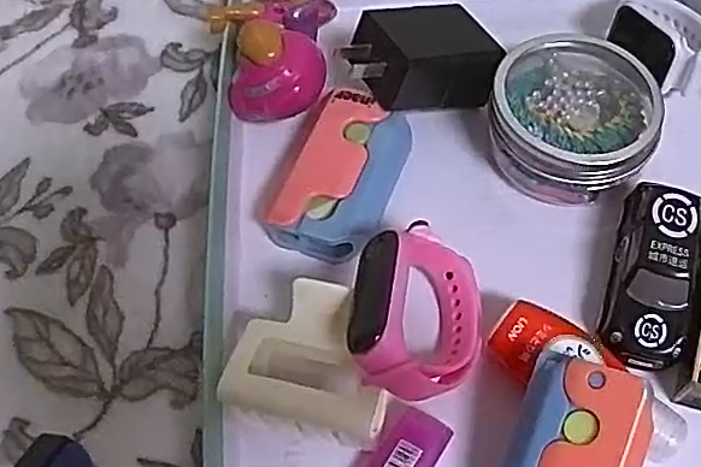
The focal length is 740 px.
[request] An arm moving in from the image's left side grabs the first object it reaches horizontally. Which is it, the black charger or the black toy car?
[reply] the black charger
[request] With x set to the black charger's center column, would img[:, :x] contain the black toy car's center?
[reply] no
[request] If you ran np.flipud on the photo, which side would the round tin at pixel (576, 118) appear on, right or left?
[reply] right
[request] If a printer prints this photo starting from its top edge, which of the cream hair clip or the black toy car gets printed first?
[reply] the black toy car
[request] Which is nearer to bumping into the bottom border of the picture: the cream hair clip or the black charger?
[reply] the cream hair clip
